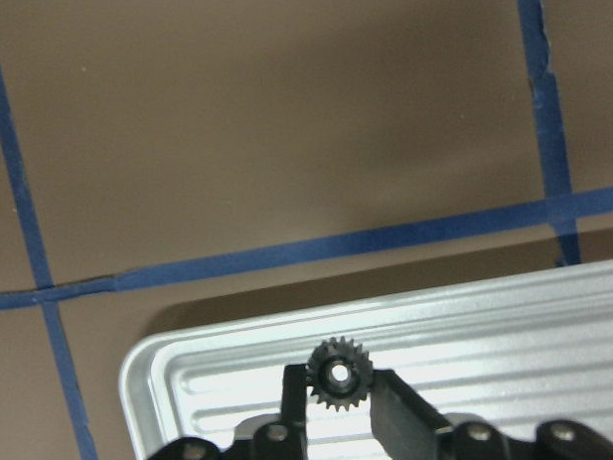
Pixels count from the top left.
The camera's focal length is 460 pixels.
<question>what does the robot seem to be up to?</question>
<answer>it seems to be moving a small gear-like part over or near the tray, maybe to pick it up or put it down.</answer>
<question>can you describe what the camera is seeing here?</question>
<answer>the view looks down at a brown surface marked with strips of blue tape that cross each other. a silvery ribbed tray sits along the bottom, and in front of it a dark gripper is holding something with a small toothed, gear-like end.</answer>
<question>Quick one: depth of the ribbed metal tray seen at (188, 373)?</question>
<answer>Looks like 22.3cm.</answer>
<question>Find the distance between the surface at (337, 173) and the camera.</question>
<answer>I'd say 19.8cm.</answer>
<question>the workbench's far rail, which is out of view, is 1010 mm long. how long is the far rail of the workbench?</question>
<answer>the far rail is 1010 mm long.</answer>
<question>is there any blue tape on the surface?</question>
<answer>yes, there are several strips of blue tape on it.</answer>
